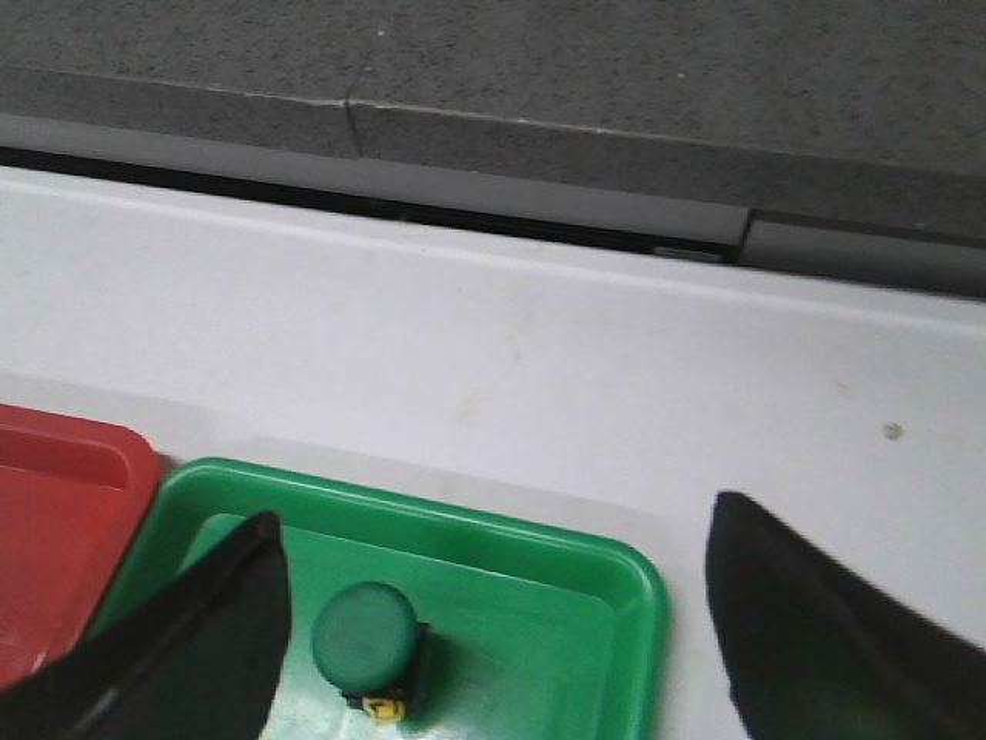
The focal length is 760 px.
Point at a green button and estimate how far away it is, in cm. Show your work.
Position in the image: (365, 640)
Edge pixels: (311, 635), (417, 660)
Size in the image = √((417 - 311)² + (660 - 635)²) = 109 px
Actual size ≈ 4.0 cm
Distance = focal length × actual size / size in the image = 760 × 4.0 / 109 = 27.9 cm
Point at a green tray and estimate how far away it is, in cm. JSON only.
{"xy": [617, 557], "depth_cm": 33.6}
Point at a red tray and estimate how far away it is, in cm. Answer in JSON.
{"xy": [62, 524], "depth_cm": 39.2}
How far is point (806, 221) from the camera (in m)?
0.423
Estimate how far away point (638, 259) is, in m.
0.460
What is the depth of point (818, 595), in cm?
8.3
